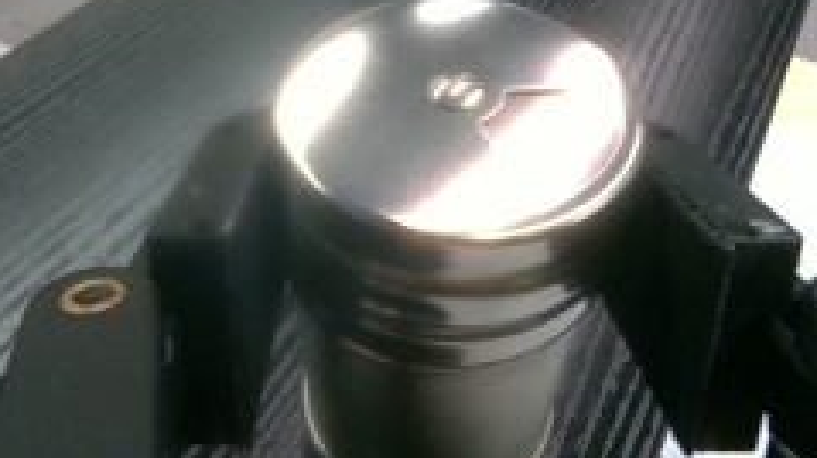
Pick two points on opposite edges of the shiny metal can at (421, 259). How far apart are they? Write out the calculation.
Real size ≈ 3.3 cm
Endpoints: (290, 274), (593, 241)
Size in pixels = √((593 - 290)² + (274 - 241)²) = 305 px
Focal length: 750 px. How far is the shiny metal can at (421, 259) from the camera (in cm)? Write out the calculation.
Depth = focal length · real size / size in pixels = 750 · 3.3 / 305 = 8.1 cm
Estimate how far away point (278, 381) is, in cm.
13.9
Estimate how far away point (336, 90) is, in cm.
8.4
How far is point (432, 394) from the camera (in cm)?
8.5
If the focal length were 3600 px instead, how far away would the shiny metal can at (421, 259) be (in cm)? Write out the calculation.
Depth = focal length · real size / size in pixels = 3600 · 3.3 / 305 = 39.0 cm
